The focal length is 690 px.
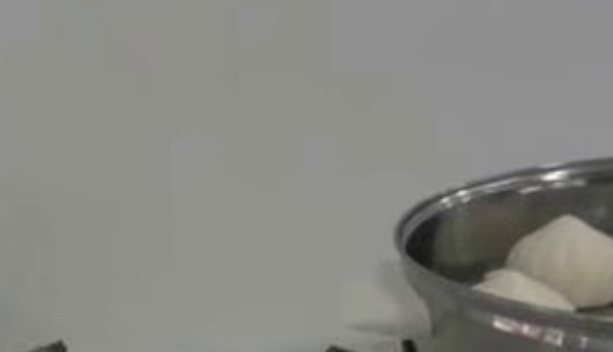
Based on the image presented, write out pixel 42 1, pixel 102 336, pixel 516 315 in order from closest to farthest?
pixel 516 315 < pixel 42 1 < pixel 102 336

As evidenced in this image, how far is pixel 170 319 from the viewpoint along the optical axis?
28.53 inches

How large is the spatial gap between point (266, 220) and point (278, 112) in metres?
0.113

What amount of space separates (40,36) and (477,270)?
45.7cm

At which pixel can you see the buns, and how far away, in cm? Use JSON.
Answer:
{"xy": [574, 255], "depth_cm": 49.6}

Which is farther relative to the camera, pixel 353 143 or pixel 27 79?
pixel 353 143

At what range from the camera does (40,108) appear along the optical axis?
66.4 centimetres

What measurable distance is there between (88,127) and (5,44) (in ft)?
0.384

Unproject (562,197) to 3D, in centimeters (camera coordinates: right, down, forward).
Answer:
(18.2, 1.7, 54.1)

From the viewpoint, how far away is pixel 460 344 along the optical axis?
36.5cm

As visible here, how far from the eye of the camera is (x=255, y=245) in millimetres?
724

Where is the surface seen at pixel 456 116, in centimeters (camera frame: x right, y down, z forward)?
(14.6, -5.9, 73.3)

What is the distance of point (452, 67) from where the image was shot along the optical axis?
0.724 meters

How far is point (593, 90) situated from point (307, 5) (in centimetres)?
29.9

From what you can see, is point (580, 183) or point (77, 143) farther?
point (77, 143)

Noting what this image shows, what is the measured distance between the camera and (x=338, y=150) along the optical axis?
72.0 cm

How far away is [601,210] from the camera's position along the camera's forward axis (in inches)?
21.43

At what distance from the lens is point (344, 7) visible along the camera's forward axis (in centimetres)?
69.6
